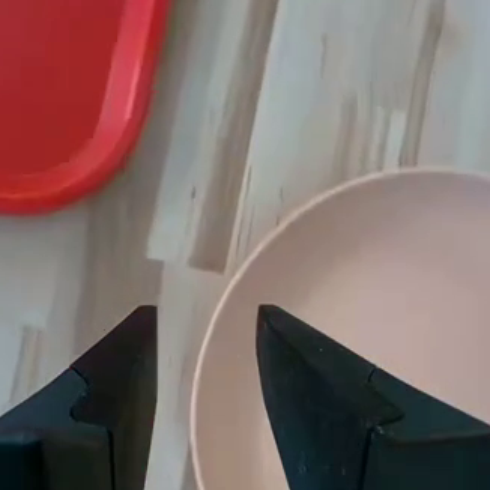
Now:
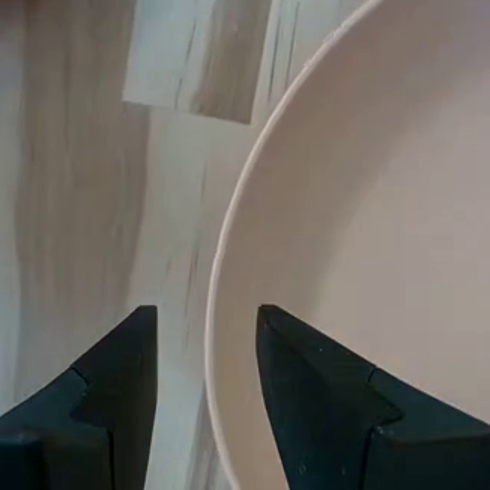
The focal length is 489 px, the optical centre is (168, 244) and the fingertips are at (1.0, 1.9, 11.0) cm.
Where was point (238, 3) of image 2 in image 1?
[218, 203]
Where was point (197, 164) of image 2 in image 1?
[190, 297]
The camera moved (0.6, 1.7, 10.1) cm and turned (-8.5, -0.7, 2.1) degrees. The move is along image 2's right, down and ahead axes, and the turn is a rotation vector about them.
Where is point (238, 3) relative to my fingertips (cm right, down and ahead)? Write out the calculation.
In image 1: (218, 203)
Lens distortion: small
Without the rotation = (218, 203) rotated by (8.5, 0.7, -2.1) degrees = (222, 126)
Parallax in y = 126 - 3 = 123 px
Pixels from centre = 126 - 244 = -118 px
Depth = (focal length · move down - pixels from centre · move ahead) / parallax = (489 · 1.7 - (-118) · 10.1) / 123 = (831.3 - (-1191.8)) / 123 = 2023.1 / 123 = 16.4 cm
Right of the camera = (x - centre x) · depth / focal length = (238 - 168) · 16.4 / 489 = 2.3 cm
Down from the camera = (y - centre y) · depth / focal length = (3 - 244) · 16.4 / 489 = -8.1 cm
From the fingertips = (right, down, depth) - fingertips = (2.3, -8.1, 16.4) - (1.0, 1.9, 11.0) = (1.3, -10.0, 5.4) cm
Between the fingers? no
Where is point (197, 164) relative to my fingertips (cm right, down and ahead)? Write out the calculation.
In image 1: (190, 297)
Lens distortion: small
Without the rotation = (190, 297) rotated by (8.5, 0.7, -2.1) degrees = (196, 223)
Parallax in y = 223 - 164 = 59 px
Pixels from centre = 223 - 244 = -21 px
Depth = (focal length · move down - pixels from centre · move ahead) / parallax = (489 · 1.7 - (-21) · 10.1) / 59 = (831.3 - (-212.1)) / 59 = 1043.4 / 59 = 17.7 cm
Right of the camera = (x - centre x) · depth / focal length = (197 - 168) · 17.7 / 489 = 1.0 cm
Down from the camera = (y - centre y) · depth / focal length = (164 - 244) · 17.7 / 489 = -2.9 cm
From the fingertips = (right, down, depth) - fingertips = (1.0, -2.9, 17.7) - (1.0, 1.9, 11.0) = (0.0, -4.8, 6.7) cm
Between the fingers? no
